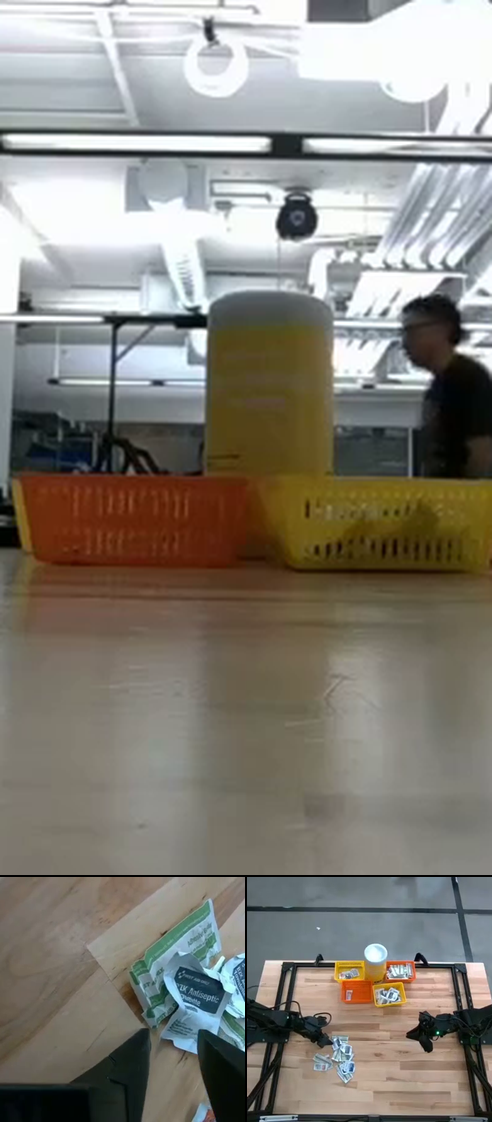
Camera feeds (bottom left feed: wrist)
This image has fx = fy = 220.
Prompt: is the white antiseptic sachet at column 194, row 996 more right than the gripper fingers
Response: Yes

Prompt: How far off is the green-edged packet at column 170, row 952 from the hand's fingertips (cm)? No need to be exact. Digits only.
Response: 4

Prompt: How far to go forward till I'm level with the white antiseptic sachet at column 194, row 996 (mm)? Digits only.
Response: 18

